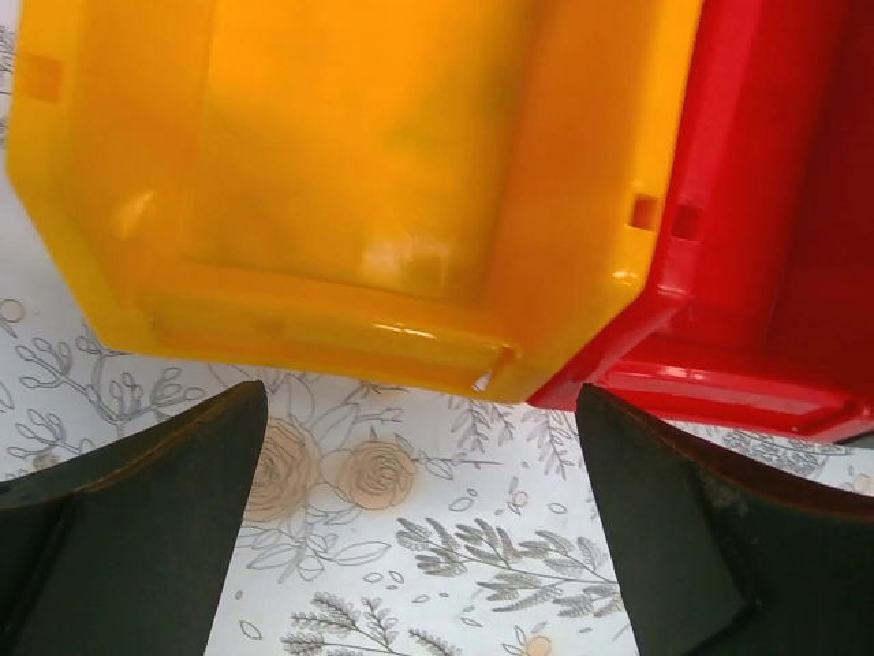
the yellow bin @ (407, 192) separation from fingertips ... 7.1 cm
